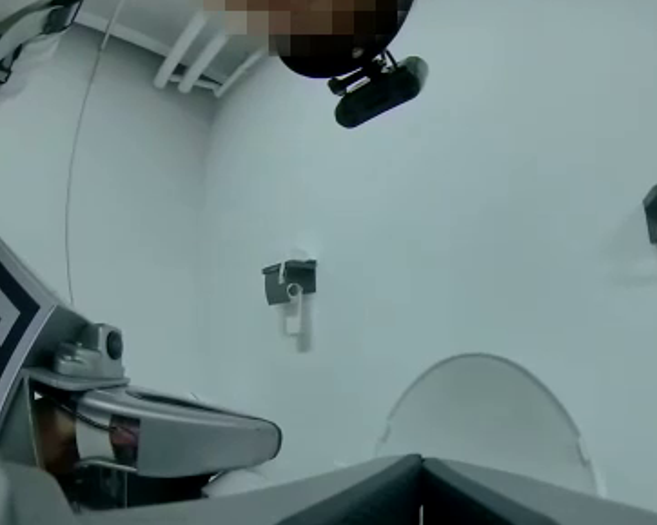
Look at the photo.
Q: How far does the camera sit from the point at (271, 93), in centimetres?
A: The depth is 149.6 centimetres.
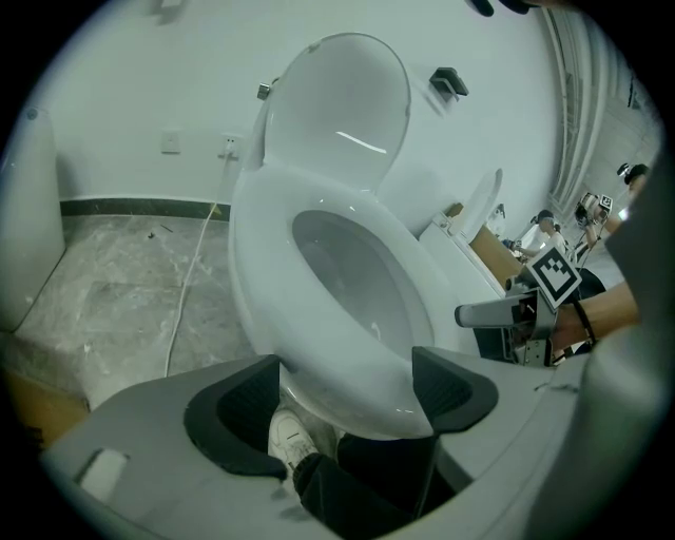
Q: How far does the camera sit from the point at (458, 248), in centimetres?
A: The depth is 75.6 centimetres.
